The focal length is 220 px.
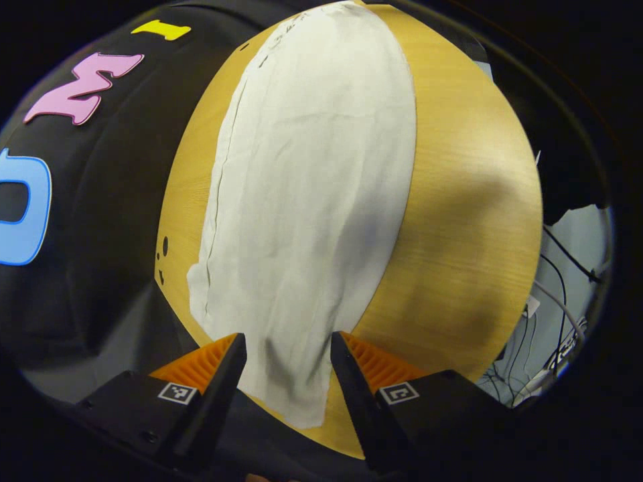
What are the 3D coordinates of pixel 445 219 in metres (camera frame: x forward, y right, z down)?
(0.107, 0.071, -0.014)

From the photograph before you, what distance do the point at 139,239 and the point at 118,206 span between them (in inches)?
5.26

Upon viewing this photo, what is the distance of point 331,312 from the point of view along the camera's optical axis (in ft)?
0.456

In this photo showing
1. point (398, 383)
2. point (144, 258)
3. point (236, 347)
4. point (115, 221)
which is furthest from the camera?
point (144, 258)

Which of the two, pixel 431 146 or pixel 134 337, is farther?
pixel 134 337

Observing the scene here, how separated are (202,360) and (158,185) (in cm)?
61.6

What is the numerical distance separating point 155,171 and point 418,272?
0.663 m

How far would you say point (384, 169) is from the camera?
123mm

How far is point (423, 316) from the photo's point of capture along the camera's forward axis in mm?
109

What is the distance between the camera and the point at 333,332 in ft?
0.436

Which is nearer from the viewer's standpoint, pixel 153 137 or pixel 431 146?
pixel 431 146

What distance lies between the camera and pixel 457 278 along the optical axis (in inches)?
3.96

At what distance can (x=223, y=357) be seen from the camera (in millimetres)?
91

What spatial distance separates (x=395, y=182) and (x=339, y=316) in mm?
105

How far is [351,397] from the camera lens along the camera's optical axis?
0.246ft

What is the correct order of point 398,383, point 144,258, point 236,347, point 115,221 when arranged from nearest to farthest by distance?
point 398,383 → point 236,347 → point 115,221 → point 144,258

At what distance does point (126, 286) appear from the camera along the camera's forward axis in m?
0.423

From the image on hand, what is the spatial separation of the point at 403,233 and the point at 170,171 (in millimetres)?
661

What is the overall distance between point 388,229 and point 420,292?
0.153 feet

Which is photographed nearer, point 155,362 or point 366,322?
point 366,322

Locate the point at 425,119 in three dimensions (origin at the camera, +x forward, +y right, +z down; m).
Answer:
(0.108, 0.073, -0.090)

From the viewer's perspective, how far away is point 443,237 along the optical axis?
0.351 feet

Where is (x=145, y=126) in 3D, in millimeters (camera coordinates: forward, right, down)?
(351, -461, -368)
